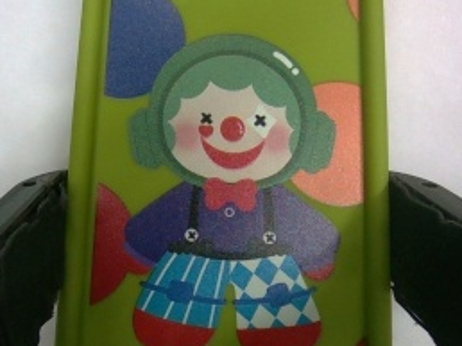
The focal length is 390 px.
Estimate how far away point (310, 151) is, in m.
0.086
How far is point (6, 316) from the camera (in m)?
0.064
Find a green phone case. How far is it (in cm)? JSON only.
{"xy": [228, 189], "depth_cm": 8.5}
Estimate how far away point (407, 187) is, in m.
0.081
